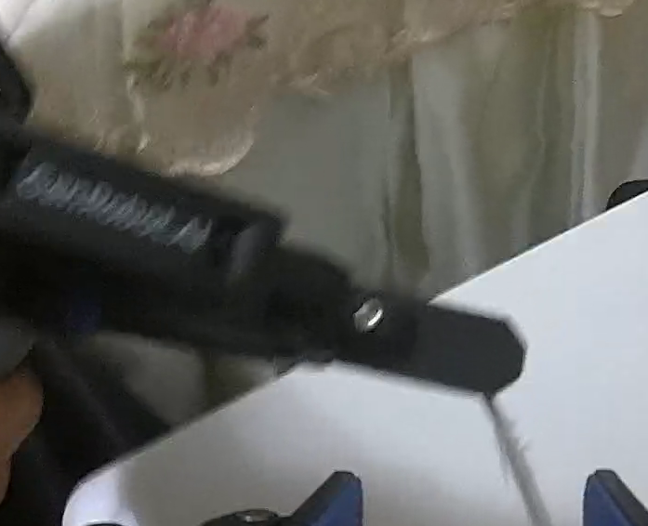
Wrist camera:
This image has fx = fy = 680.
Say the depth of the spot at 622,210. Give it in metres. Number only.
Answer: 0.341
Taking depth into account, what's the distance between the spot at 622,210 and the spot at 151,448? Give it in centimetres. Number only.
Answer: 26.2
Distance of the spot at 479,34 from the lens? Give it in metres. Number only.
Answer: 0.432
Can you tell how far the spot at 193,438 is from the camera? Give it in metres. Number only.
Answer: 0.294
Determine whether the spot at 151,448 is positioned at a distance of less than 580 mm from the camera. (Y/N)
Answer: Y
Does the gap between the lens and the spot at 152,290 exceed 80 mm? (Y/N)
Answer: Y
